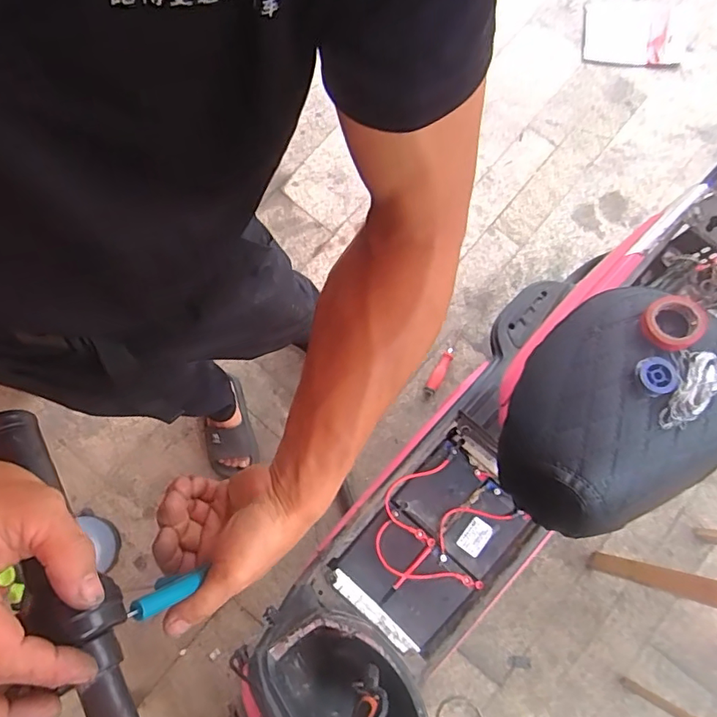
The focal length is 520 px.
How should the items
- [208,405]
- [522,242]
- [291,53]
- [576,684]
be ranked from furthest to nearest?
[522,242] > [576,684] > [208,405] > [291,53]

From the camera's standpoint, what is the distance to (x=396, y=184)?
29.7 cm

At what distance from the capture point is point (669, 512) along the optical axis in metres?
1.27

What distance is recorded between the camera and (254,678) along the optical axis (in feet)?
1.93

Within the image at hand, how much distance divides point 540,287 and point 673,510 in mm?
687

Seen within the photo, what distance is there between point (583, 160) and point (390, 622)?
1.23 m

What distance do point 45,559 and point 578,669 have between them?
1290 mm

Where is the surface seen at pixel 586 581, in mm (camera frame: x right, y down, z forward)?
(536, 530, 1219)

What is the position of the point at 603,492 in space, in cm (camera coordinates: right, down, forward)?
(24.5, 13.7, 52.7)

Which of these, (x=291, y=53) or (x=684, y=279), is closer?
(x=291, y=53)

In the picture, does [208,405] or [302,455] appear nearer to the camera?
[302,455]

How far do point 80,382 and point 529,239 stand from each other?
1190mm

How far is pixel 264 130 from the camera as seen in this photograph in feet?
1.10

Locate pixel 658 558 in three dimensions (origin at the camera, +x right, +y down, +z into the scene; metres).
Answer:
(0.714, 0.481, 1.247)

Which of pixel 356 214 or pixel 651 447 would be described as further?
pixel 356 214

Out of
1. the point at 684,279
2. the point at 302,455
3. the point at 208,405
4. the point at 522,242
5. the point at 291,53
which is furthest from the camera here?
the point at 522,242

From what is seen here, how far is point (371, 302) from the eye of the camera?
334 millimetres

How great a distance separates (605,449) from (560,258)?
38.08 inches

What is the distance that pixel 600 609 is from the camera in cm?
120.8

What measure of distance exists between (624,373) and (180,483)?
46.4 centimetres

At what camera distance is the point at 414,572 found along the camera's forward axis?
2.877 feet

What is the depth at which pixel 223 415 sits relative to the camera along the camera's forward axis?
45.36 inches

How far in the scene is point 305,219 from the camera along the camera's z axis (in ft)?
4.46
